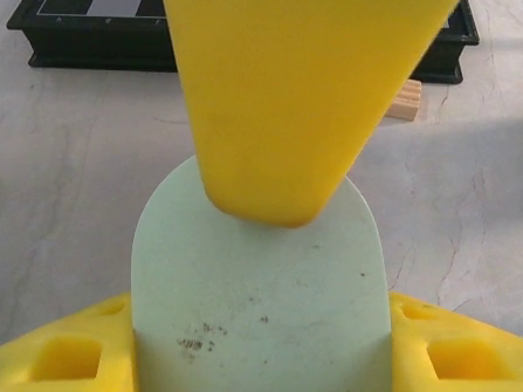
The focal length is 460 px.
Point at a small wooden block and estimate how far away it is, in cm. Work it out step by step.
Location: (404, 109)
Edges: (398, 119), (417, 81)
Apparent span = √((417 - 398)² + (119 - 81)²) = 42 px
Physical span ≈ 3.3 cm
Distance = focal length × physical span / apparent span = 460 × 3.3 / 42 = 36.1 cm
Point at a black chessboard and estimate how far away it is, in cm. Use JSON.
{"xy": [91, 15], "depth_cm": 35.8}
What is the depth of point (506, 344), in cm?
6.5
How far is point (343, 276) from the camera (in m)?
0.069
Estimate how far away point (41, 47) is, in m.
0.372
